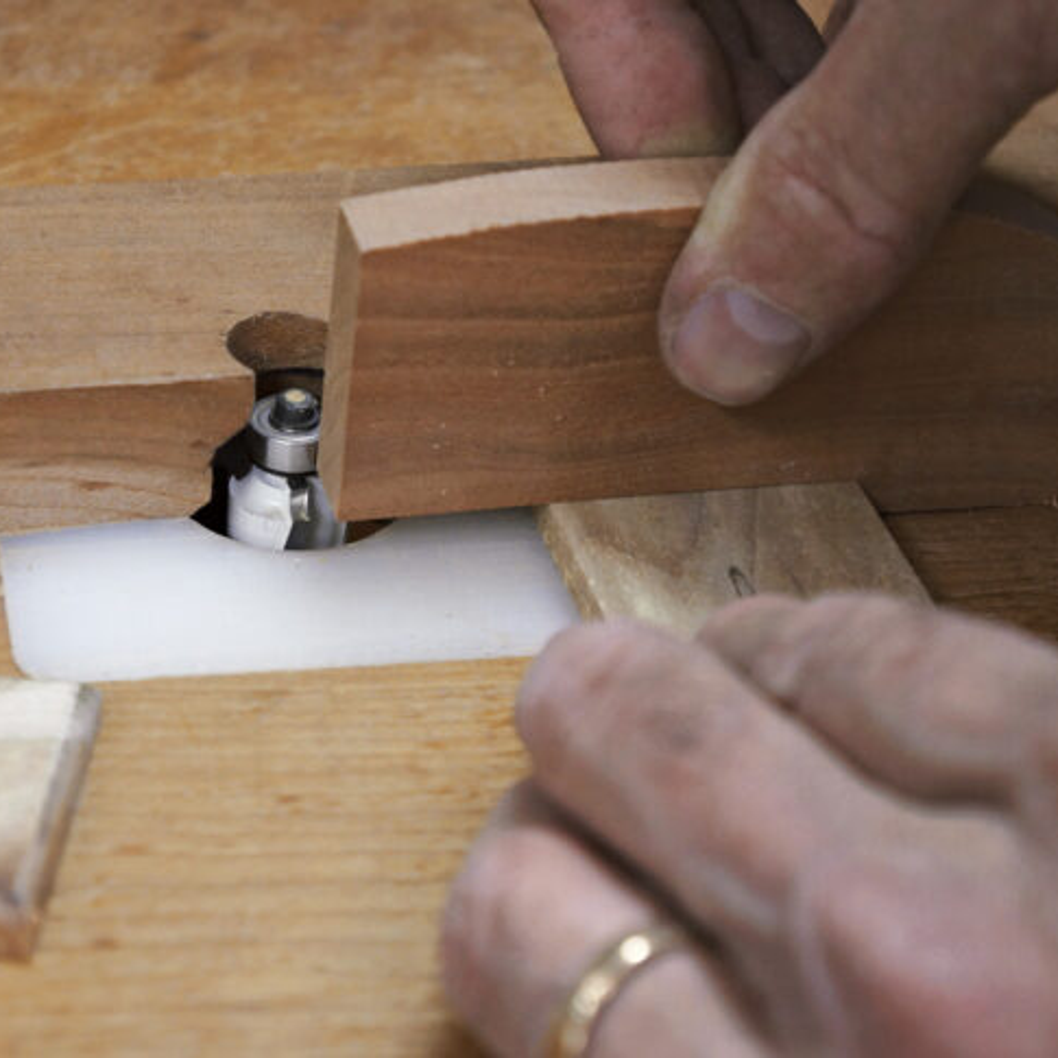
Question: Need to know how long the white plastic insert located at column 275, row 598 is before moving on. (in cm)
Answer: 9.3 cm

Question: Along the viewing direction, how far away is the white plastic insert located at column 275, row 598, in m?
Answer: 0.414 m

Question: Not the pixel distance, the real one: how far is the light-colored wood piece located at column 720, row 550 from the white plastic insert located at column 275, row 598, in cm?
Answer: 7.4 cm

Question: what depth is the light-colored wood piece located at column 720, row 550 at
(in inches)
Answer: 16.1 in

